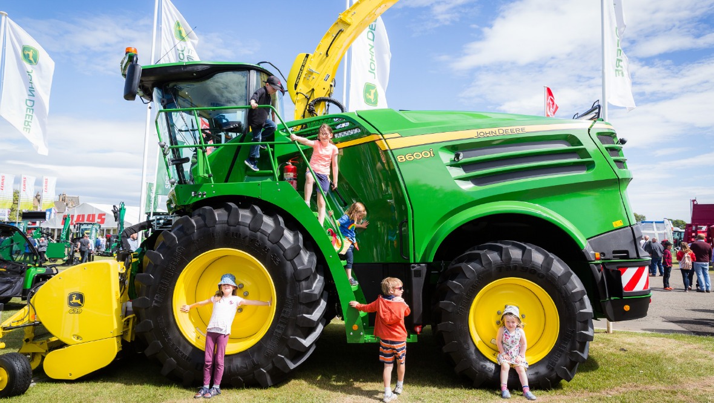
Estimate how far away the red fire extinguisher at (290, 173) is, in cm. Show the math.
Endpoints: (292, 160), (292, 186)
Actual size ≈ 29.7 cm
Size in the image = 186 − 160 = 26 px
Focal length ≈ 430 px
Depth = focal length × actual size / size in the image = 430 × 29.7 / 26 = 491.2 cm
